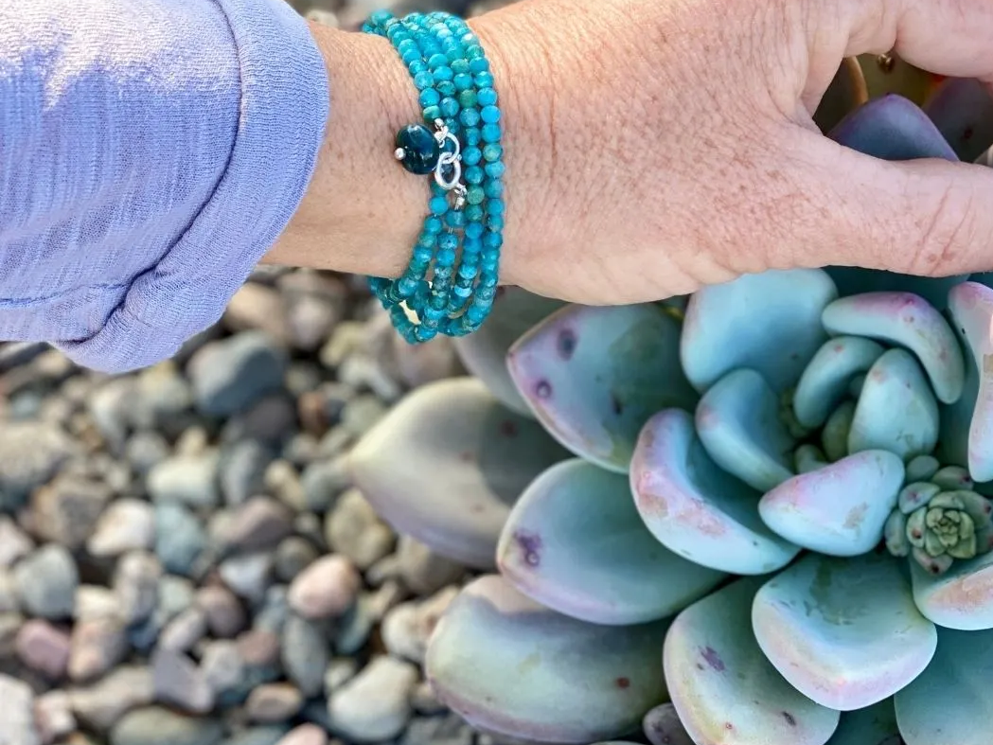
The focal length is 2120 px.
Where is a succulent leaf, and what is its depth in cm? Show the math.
Position in the image: (541, 667)
Edges: (431, 642), (664, 694)
Size in pixels = sqrt((664 - 431)**2 + (694 - 642)**2) = 239 px
Actual size ~ 5.2 cm
Distance = focal length * actual size / size in pixels = 2120 * 5.2 / 239 = 46.1 cm
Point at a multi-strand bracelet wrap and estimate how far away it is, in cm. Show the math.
Position in the image: (455, 179)
Edges: (444, 12), (451, 335)
Size in pixels = sqrt((451 - 444)**2 + (335 - 12)**2) = 323 px
Actual size ~ 6.6 cm
Distance = focal length * actual size / size in pixels = 2120 * 6.6 / 323 = 43.3 cm
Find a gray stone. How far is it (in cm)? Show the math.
Position in the image: (237, 373)
Edges: (193, 393), (282, 350)
Size in pixels = sqrt((282 - 193)**2 + (393 - 350)**2) = 99 px
Actual size ~ 2.7 cm
Distance = focal length * actual size / size in pixels = 2120 * 2.7 / 99 = 57.8 cm
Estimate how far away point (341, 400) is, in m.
0.571
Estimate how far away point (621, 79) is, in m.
0.442
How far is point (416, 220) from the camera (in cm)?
43.1
